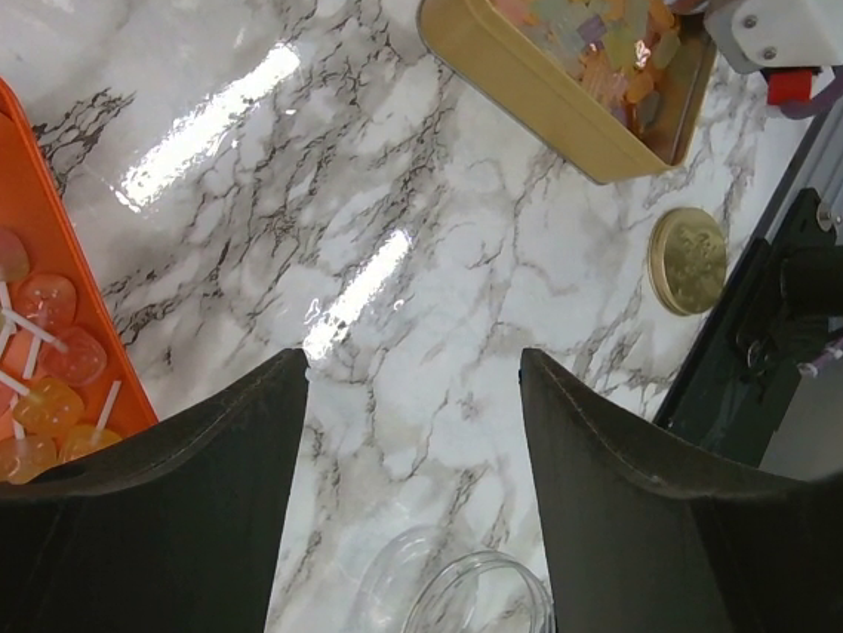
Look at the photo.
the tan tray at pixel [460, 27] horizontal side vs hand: Right
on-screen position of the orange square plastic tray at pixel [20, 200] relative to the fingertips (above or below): Above
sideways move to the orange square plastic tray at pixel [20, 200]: Left by 157 millimetres
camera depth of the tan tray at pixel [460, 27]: 299 millimetres
